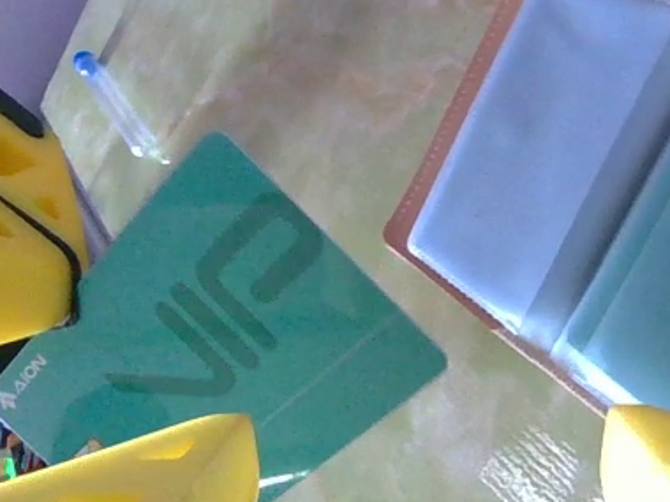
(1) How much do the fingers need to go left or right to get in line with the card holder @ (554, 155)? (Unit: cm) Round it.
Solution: 4 cm right.
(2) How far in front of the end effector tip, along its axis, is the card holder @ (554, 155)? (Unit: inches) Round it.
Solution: ~4 in.
